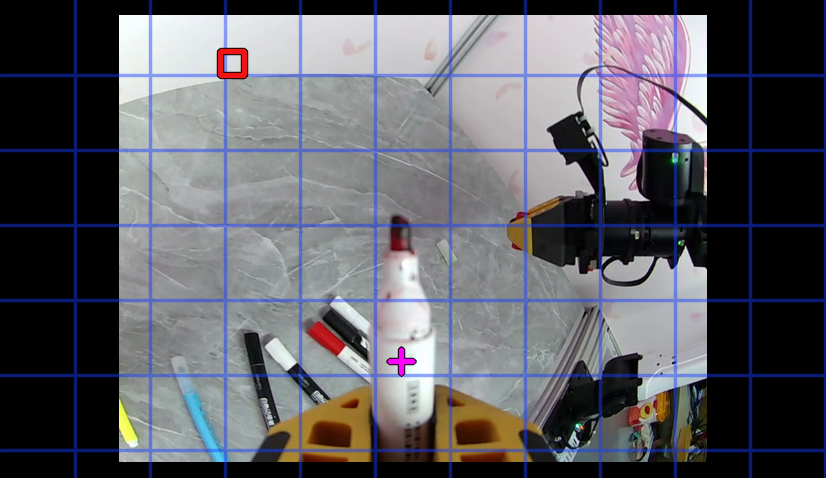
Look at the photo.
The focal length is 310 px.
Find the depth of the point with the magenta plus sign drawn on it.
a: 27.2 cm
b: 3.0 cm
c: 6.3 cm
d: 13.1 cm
c
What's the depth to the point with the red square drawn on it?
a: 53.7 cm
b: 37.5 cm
b
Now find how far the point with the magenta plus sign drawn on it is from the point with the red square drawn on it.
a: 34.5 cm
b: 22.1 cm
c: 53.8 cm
c
